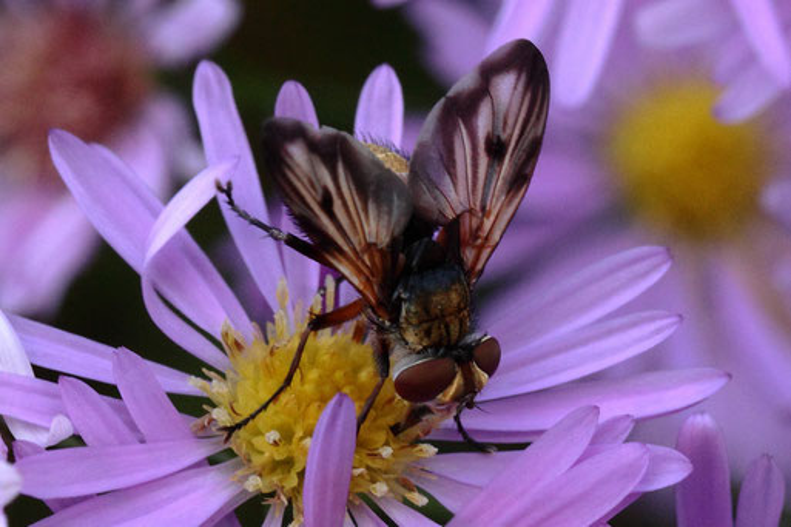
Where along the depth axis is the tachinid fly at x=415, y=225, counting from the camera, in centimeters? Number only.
5.4
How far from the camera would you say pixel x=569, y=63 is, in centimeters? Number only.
6.3
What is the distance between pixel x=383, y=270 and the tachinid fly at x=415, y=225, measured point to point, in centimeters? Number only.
0.2
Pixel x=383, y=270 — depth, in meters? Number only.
0.053
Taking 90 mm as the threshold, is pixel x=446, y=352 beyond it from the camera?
No
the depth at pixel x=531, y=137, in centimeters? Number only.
5.4
